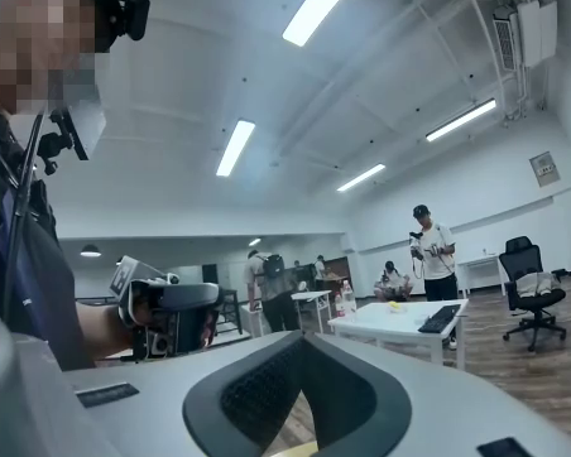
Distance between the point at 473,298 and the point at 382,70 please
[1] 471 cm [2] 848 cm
1
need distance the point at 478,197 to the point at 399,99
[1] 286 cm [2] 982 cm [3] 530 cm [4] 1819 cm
1
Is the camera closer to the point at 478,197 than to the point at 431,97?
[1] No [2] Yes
1
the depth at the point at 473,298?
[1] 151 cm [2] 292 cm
2
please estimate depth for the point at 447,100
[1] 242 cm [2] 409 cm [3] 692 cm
1
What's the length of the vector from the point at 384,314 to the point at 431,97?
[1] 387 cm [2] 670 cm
1
